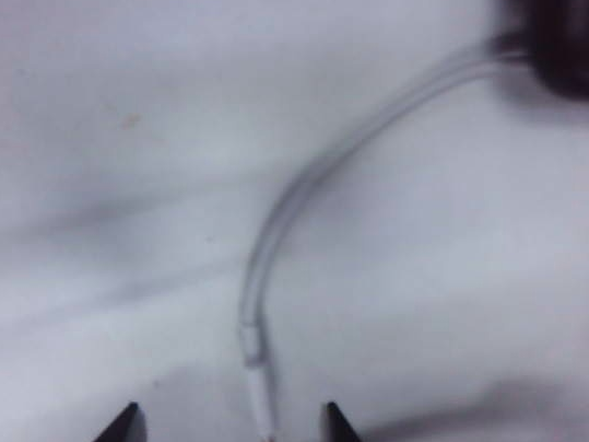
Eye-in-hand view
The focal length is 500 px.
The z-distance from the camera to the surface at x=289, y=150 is 12.6 centimeters.
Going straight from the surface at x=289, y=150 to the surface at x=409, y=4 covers 4.9 centimeters.
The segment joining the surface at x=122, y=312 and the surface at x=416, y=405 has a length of 9.3 centimeters.
